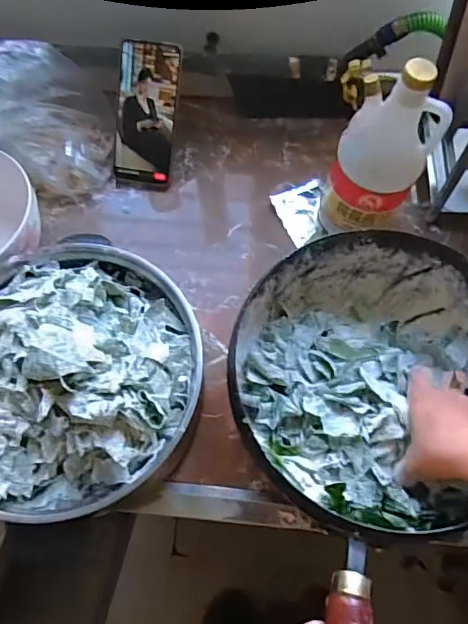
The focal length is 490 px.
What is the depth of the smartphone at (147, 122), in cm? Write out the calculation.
Edge pixels: (152, 41), (139, 182)
Physical size across the line of sight: about 17.5 cm
Size in pixels = sqrt((152 - 139)^2 + (182 - 41)^2) = 142 px
Depth = focal length * physical size / size in pixels = 490 * 17.5 / 142 = 60.4 cm
